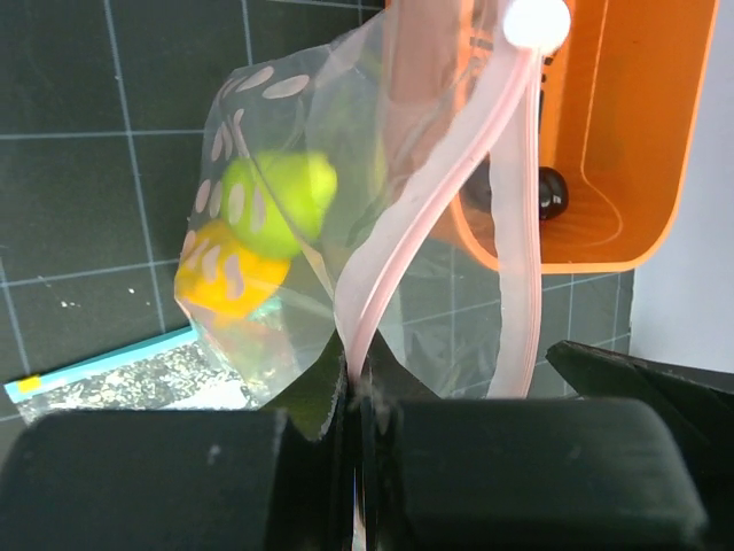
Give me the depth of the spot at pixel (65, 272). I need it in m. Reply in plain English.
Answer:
Looking through the camera, the spot at pixel (65, 272) is about 0.355 m away.
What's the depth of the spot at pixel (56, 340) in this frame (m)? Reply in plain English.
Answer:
The camera is separated from the spot at pixel (56, 340) by 0.362 m.
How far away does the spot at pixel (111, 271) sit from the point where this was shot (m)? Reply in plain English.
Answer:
From where the picture was taken, the spot at pixel (111, 271) is about 0.370 m away.
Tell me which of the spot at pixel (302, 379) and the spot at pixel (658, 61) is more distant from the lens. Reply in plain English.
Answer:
As for the spot at pixel (302, 379) and the spot at pixel (658, 61), the farther away is the spot at pixel (658, 61).
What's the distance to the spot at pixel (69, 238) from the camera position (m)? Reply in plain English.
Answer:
The distance from the camera to the spot at pixel (69, 238) is 0.351 m.
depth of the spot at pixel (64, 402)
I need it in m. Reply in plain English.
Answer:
The camera sees the spot at pixel (64, 402) at a depth of 0.371 m.
